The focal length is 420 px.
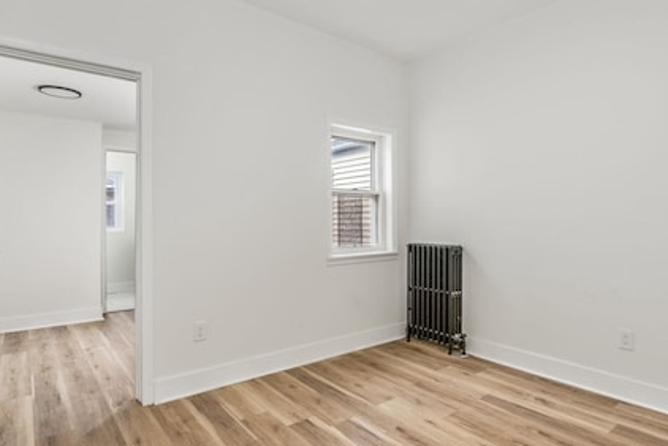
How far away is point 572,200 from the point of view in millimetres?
2761

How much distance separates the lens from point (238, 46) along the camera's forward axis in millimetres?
3080

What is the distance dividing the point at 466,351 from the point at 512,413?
111cm

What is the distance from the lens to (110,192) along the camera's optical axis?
7169mm

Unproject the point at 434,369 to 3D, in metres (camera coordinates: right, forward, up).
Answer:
(0.79, 3.14, -1.13)

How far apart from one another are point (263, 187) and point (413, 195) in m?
1.54

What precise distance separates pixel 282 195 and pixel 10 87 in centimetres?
284

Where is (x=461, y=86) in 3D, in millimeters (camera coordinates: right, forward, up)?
(1121, 3562, 1187)

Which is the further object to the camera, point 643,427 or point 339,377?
point 339,377

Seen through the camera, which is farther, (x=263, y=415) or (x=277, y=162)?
(x=277, y=162)

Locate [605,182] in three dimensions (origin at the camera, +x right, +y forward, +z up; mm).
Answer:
(1799, 2580, 268)

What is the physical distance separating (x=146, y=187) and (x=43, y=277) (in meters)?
3.22

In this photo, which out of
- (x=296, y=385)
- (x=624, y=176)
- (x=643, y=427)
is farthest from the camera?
(x=296, y=385)

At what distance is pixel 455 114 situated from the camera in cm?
362

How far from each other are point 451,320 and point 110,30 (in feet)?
10.2

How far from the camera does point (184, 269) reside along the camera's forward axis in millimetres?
2864

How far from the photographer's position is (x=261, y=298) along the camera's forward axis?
10.5 feet

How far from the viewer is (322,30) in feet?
11.5

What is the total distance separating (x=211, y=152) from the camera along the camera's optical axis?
9.73 feet

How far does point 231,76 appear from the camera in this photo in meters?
3.06

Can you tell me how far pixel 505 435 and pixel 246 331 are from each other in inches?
73.3

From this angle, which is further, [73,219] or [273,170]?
[73,219]

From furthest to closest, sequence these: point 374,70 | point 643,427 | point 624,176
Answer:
1. point 374,70
2. point 624,176
3. point 643,427
